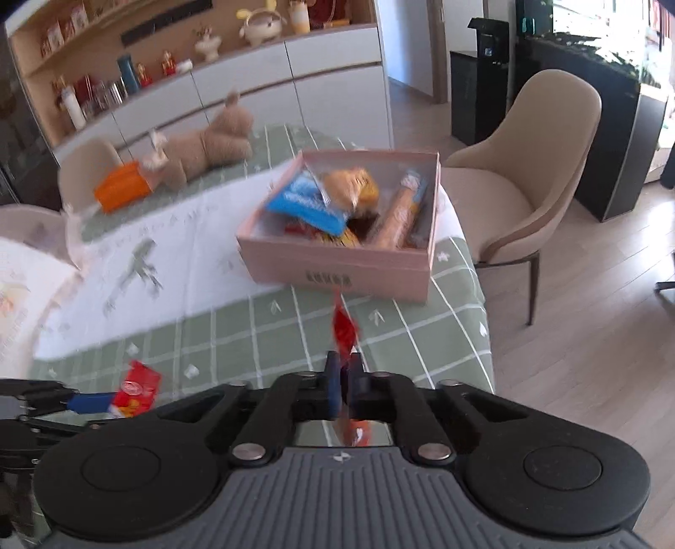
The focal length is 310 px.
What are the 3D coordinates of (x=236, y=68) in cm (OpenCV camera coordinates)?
(-44.1, -91.2, 104.9)

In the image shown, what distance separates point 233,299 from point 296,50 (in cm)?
123.7

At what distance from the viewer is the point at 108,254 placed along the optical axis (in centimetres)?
46.9

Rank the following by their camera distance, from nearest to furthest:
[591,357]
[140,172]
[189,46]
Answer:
[140,172], [591,357], [189,46]

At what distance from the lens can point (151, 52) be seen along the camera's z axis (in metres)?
1.018

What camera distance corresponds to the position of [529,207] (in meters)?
0.872

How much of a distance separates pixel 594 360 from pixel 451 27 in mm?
2856

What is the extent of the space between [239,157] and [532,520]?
0.663 m

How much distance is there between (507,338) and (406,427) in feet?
3.959

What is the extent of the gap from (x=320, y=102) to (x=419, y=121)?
1.490m

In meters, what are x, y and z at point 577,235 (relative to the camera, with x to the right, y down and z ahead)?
(1.272, -0.267, 1.327)

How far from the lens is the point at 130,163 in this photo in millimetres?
558

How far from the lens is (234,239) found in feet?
1.379

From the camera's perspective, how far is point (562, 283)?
117.1 cm

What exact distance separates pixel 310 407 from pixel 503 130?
1144mm

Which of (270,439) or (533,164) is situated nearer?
(270,439)

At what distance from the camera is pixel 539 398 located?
904 millimetres

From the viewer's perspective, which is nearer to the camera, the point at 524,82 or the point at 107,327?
the point at 107,327

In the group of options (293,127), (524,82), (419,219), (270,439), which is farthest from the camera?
(524,82)

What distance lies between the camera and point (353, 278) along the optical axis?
11.98 inches

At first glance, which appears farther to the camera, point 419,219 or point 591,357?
point 591,357

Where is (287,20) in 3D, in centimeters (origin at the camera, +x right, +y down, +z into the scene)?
(-24.4, -120.7, 104.7)

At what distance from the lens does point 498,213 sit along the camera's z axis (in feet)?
2.851
